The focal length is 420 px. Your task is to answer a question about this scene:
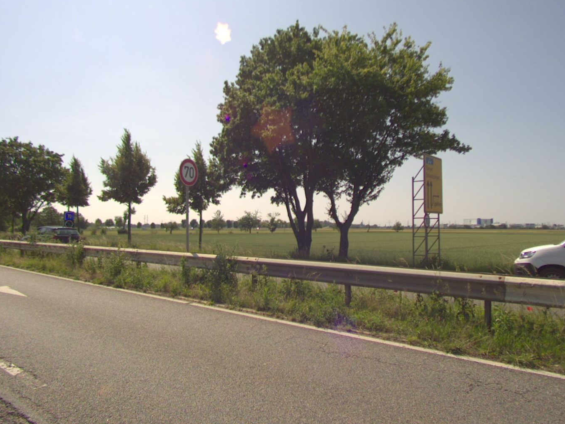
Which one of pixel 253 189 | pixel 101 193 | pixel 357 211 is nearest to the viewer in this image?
pixel 357 211

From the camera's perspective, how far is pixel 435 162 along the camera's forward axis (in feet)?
56.9

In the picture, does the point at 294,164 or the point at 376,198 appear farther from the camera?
the point at 294,164

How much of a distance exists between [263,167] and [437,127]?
11019 mm

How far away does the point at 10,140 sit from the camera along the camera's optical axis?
160 feet

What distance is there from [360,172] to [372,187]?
101cm

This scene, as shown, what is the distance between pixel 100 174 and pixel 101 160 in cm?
123

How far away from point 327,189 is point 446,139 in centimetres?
601

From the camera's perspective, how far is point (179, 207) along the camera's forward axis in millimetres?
31794

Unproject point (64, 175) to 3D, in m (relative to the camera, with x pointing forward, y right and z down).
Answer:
(51.53, -27.58, -4.47)

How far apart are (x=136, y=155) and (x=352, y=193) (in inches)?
918

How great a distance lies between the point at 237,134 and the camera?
22.5 m

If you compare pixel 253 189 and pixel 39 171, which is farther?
pixel 39 171

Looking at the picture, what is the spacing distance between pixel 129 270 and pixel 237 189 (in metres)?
18.9

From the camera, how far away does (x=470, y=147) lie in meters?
20.4

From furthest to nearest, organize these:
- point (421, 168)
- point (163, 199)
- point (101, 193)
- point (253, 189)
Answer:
point (101, 193) > point (163, 199) > point (253, 189) > point (421, 168)

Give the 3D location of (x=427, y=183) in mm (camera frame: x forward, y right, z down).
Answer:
(16510, 5612, -1075)

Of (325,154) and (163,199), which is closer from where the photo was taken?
(325,154)

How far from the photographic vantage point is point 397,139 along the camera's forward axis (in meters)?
21.3

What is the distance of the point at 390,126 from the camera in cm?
2046

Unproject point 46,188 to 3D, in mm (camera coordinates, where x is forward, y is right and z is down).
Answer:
(50130, -29201, -2853)

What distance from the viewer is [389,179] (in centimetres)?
2099

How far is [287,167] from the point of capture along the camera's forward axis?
980 inches
